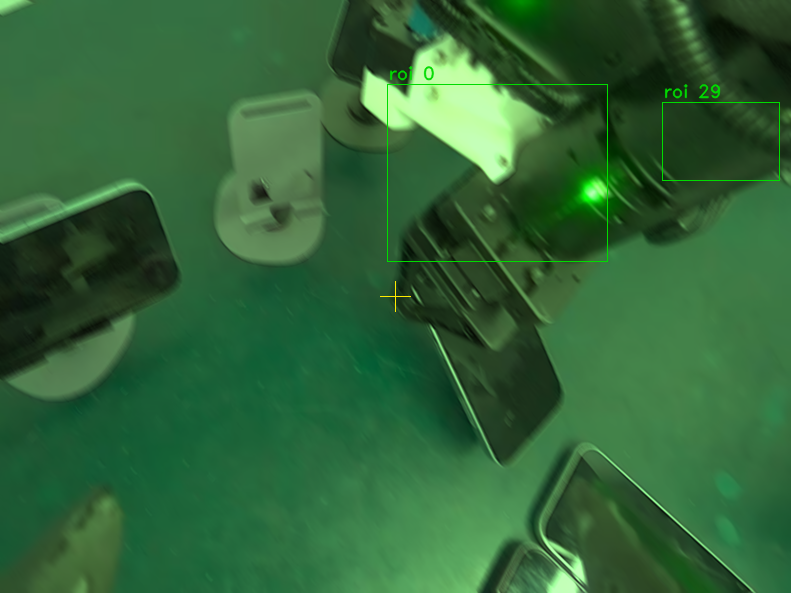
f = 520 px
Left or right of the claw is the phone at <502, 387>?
right
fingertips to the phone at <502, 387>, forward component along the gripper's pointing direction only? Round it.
17 centimeters
